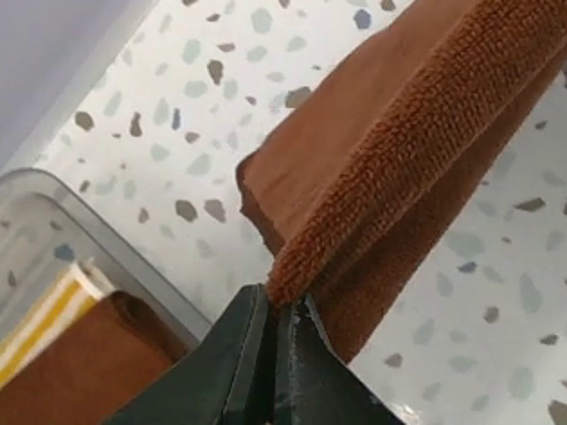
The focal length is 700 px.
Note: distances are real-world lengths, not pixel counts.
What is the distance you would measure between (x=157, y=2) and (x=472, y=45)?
1.505ft

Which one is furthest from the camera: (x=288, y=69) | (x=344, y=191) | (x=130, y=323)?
(x=288, y=69)

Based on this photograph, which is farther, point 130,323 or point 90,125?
point 90,125

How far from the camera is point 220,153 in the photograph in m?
0.503

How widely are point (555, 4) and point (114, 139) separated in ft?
1.459

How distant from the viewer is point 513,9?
0.130 meters

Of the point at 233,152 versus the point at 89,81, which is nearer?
the point at 233,152

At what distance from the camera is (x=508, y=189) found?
0.431m

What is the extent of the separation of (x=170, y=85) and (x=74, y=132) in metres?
0.086

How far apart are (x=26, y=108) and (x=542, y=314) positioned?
0.414m

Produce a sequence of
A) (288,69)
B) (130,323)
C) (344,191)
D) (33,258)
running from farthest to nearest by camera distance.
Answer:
(33,258) → (288,69) → (130,323) → (344,191)

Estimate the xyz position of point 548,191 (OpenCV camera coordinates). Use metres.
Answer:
(0.162, -0.013, 0.423)

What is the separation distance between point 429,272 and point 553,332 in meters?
0.081

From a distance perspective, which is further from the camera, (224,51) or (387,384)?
(224,51)

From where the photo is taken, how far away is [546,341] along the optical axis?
0.408 m

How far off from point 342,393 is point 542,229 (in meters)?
0.363

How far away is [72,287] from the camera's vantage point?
0.461 m

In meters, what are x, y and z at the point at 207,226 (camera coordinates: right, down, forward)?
(-0.052, 0.009, 0.496)

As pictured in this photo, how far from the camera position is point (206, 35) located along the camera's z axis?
1.730ft

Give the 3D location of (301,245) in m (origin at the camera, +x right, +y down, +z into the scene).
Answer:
(0.004, 0.006, 0.139)

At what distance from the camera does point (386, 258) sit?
147mm

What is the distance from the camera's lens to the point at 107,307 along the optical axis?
422 millimetres

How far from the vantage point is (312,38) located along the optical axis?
1.632 feet
